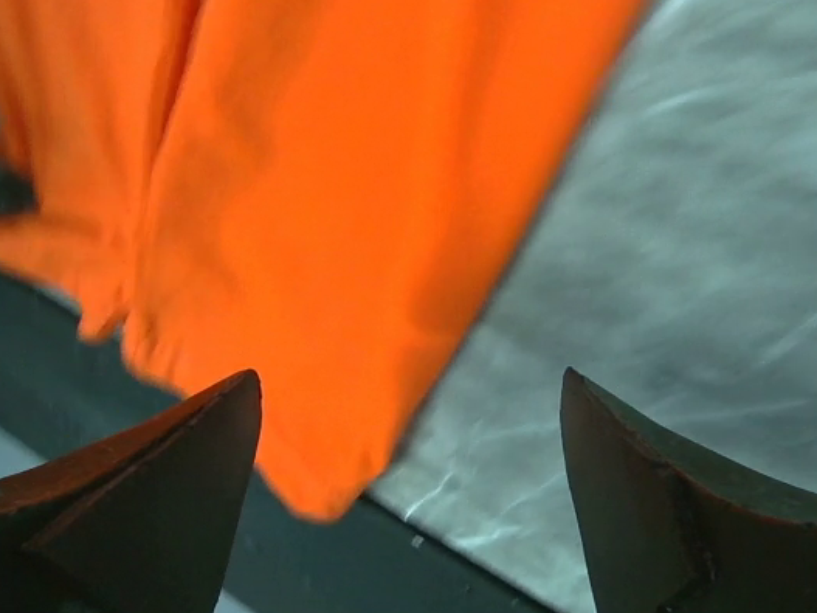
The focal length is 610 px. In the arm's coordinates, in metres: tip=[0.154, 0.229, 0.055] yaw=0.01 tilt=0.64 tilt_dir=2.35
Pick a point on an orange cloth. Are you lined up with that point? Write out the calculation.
Orange cloth: at (290, 146)
Spot straight below the gripper: (476, 320)
Gap right in the image ~ -0.062 m
Gap up in the image ~ 0.047 m
Image right, in the arm's axes = (cos(yaw), sin(yaw)) = (cos(0.01), sin(0.01)) = (1.000, 0.010)
Image up, in the arm's axes = (-sin(yaw), cos(yaw)) = (-0.010, 1.000)
Move = gap right * image right + gap up * image up = -0.062 * (1.000, 0.010) + 0.047 * (-0.010, 1.000) = (-0.062, 0.046) m
Goal = tip + move = (0.154, 0.229) + (-0.062, 0.046) = (0.092, 0.275) m
Distance to move = sqrt((-0.062)**2 + 0.046**2) = 0.077 m
Lined up (within 0.02 m)? 0.077 >= 0.02, so no
